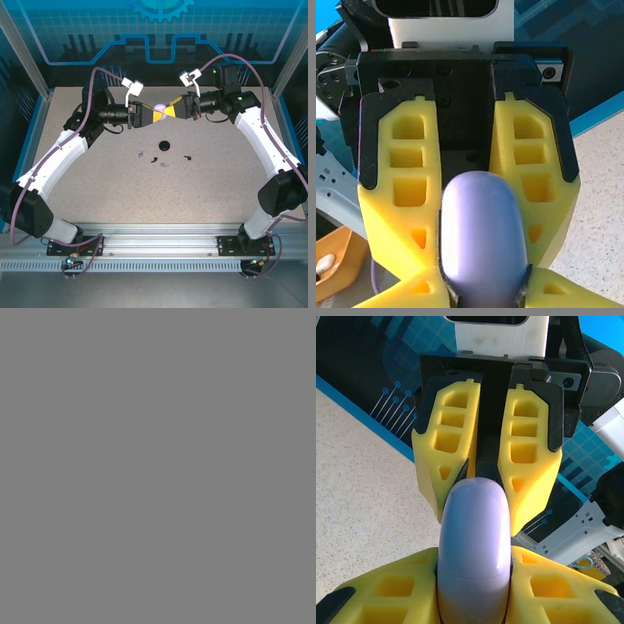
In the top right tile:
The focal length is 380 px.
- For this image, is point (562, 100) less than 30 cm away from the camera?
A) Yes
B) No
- A) Yes
